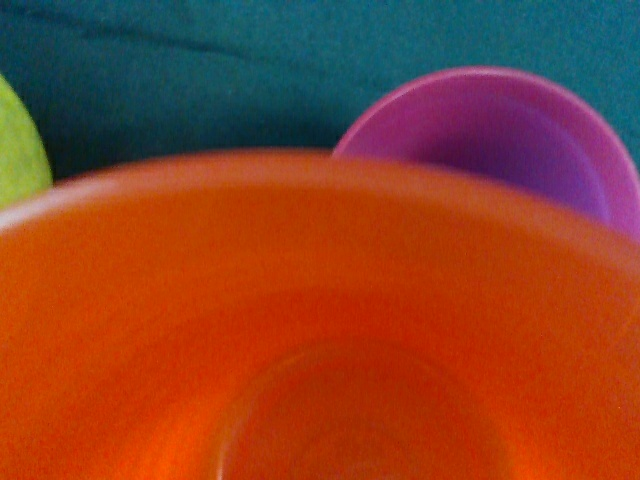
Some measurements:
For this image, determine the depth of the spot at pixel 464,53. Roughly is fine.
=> 237 millimetres.
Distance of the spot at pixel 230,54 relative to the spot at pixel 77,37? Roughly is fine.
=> 60 millimetres.
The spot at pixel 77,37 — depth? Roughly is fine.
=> 241 millimetres.
